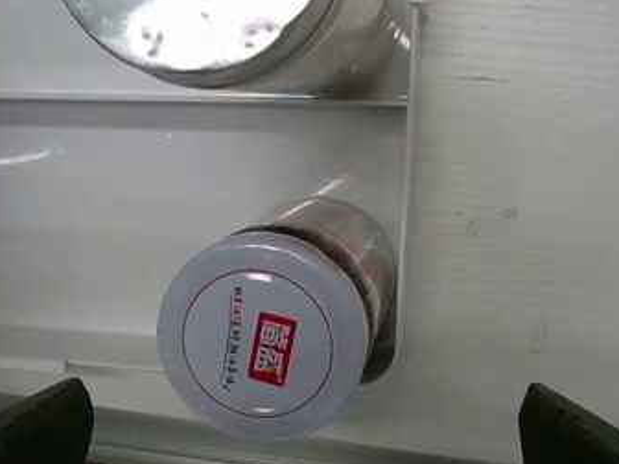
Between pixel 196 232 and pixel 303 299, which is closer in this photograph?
pixel 303 299

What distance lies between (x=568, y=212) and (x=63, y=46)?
0.692 feet

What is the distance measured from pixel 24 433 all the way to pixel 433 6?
0.218 m

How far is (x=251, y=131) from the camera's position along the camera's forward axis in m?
0.293

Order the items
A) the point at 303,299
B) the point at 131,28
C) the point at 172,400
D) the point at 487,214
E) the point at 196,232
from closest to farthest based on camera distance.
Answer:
the point at 131,28
the point at 303,299
the point at 487,214
the point at 196,232
the point at 172,400

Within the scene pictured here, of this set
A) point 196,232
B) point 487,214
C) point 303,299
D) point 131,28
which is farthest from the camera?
point 196,232

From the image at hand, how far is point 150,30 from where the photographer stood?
13.9 cm

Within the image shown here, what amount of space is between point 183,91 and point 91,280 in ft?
0.302

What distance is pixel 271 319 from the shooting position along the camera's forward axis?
202mm

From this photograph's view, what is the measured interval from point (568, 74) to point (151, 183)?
0.168 metres

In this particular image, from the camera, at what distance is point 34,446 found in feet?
0.397

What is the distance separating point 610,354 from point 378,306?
0.380 ft

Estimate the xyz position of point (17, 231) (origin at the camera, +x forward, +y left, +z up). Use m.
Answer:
(0.321, 0.128, 0.000)

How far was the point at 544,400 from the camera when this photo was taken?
0.131 meters

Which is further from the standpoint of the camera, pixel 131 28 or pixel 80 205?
pixel 80 205

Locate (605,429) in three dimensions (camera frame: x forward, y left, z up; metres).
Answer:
(0.112, -0.048, -0.032)

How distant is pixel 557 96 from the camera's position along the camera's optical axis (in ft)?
0.892

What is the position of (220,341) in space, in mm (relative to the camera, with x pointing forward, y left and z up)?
(206, 26, -32)

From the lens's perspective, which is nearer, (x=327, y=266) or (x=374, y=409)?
(x=327, y=266)

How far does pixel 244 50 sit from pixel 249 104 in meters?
0.155

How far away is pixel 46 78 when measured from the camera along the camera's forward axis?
0.307m

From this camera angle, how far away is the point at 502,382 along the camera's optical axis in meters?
0.292

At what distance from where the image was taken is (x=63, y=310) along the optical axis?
32.3cm
